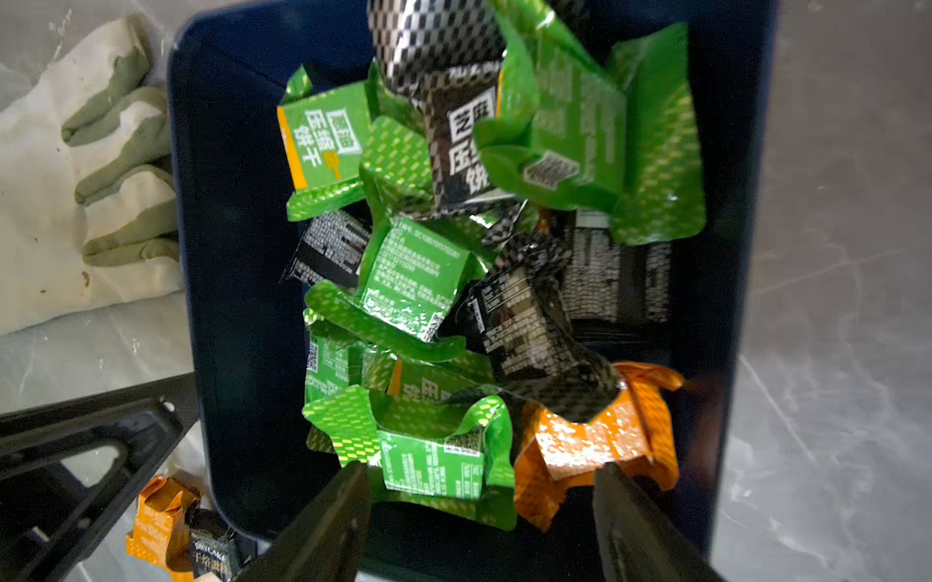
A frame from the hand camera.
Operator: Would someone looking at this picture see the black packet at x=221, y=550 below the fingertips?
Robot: yes
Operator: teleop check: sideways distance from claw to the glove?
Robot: 254 mm to the left
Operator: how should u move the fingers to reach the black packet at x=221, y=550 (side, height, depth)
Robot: 161 mm to the left, 145 mm down, 54 mm forward
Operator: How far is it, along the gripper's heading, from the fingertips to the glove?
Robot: 141 mm
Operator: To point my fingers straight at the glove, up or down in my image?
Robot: up
